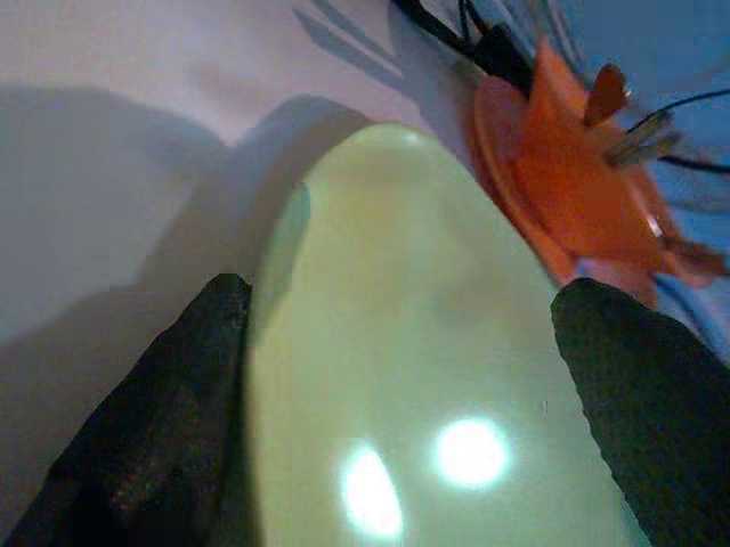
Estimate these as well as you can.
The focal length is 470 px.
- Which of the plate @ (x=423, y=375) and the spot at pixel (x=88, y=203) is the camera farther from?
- The plate @ (x=423, y=375).
